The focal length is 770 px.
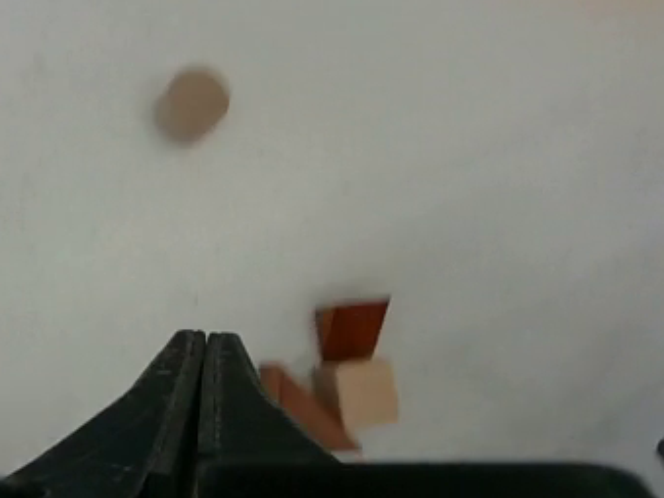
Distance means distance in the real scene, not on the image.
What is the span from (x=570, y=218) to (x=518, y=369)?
0.311ft

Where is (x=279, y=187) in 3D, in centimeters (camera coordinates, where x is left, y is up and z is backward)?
(2.7, 3.0, -37.5)

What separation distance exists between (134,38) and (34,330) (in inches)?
5.61

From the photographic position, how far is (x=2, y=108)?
12.68 inches

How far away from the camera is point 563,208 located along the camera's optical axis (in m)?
0.457

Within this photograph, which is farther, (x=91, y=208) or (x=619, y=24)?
(x=619, y=24)

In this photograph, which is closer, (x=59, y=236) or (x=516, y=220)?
(x=59, y=236)

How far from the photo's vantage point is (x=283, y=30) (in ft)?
1.256

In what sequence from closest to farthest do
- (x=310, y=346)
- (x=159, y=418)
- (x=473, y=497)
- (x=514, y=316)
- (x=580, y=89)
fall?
(x=473, y=497) < (x=159, y=418) < (x=310, y=346) < (x=514, y=316) < (x=580, y=89)

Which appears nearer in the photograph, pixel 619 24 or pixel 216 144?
pixel 216 144

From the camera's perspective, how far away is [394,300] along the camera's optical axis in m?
0.402

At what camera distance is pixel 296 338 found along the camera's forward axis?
0.372 m

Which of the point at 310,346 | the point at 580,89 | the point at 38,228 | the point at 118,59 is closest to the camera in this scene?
the point at 38,228

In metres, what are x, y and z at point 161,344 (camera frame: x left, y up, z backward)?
(0.078, -0.044, -0.343)

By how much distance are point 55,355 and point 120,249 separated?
5.5cm

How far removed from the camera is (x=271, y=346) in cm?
36.6

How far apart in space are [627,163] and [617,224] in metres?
0.039

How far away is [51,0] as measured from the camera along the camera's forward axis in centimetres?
33.5

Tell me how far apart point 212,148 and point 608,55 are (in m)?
0.263

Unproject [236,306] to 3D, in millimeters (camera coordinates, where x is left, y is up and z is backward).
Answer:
(46, -27, -360)

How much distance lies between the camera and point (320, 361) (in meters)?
0.373

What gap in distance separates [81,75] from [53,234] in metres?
0.074

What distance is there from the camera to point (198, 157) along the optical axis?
1.177ft
